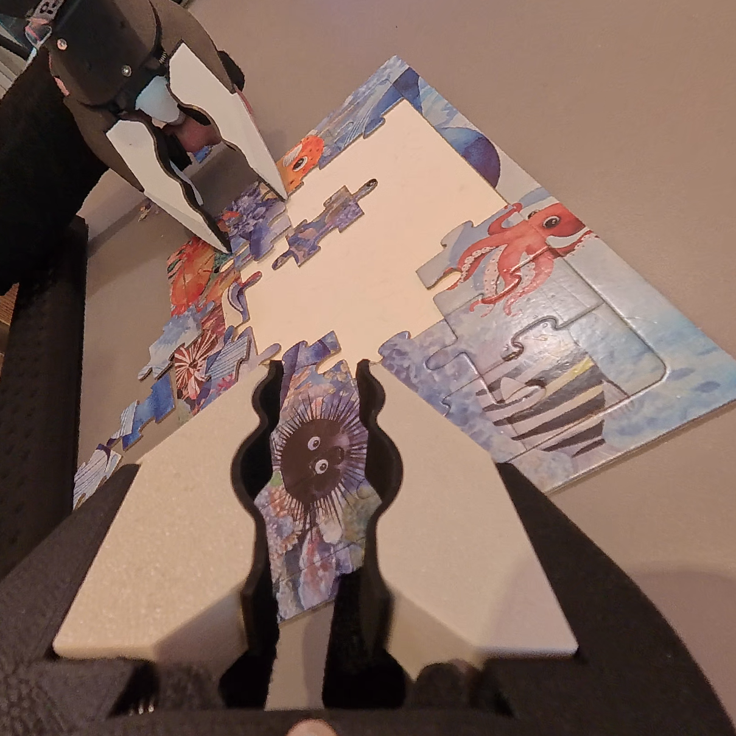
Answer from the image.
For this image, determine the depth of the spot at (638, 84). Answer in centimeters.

22.4

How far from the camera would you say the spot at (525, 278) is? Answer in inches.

8.0

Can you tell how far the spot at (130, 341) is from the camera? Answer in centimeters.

35.7

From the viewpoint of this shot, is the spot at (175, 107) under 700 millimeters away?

yes

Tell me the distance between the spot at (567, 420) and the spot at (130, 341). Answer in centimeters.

31.3

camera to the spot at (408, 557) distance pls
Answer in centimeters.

7.4

